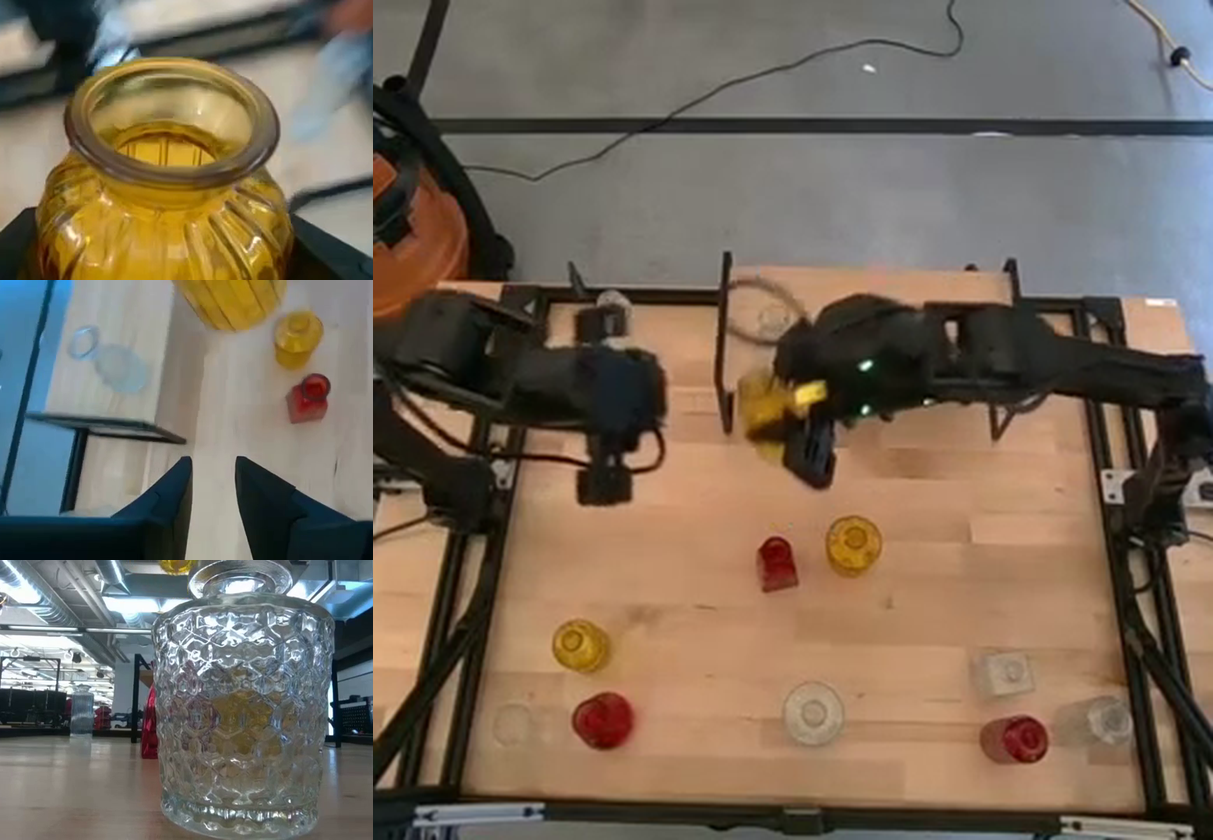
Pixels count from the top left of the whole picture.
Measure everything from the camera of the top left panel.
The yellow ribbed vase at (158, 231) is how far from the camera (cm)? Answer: The yellow ribbed vase at (158, 231) sits about 7 cm away.
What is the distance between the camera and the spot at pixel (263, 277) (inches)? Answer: 3 in or so.
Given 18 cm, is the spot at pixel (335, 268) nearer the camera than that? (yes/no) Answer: Yes
